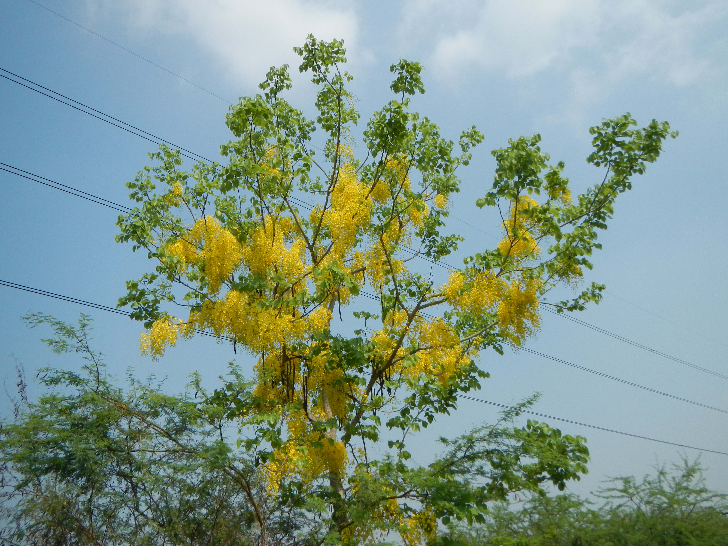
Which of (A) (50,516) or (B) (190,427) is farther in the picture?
(B) (190,427)

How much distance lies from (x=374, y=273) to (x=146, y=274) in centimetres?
279

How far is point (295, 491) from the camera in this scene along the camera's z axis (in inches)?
250

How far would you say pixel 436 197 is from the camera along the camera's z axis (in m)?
7.16

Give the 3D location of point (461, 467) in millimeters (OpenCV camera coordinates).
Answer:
(1054, 2114, 5879)

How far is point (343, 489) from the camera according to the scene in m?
6.01

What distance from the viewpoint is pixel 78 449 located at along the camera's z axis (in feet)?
17.2

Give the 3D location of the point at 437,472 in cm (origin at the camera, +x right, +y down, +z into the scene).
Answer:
(78, 210, 572)

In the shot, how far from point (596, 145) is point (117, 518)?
6.29 m

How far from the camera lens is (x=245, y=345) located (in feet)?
18.2

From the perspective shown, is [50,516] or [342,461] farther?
[342,461]

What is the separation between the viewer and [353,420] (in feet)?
20.9

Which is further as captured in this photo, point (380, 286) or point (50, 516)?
point (380, 286)

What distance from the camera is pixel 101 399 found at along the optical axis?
5562 millimetres

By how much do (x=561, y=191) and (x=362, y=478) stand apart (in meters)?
3.67

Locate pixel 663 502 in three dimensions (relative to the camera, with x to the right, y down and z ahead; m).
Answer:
(3.51, 2.69, 6.34)

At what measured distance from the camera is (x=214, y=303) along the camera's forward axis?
5941 millimetres

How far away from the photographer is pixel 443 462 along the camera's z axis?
232 inches

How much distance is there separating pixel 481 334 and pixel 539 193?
2591mm

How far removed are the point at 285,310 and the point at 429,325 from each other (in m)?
1.64

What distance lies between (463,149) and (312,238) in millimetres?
2153
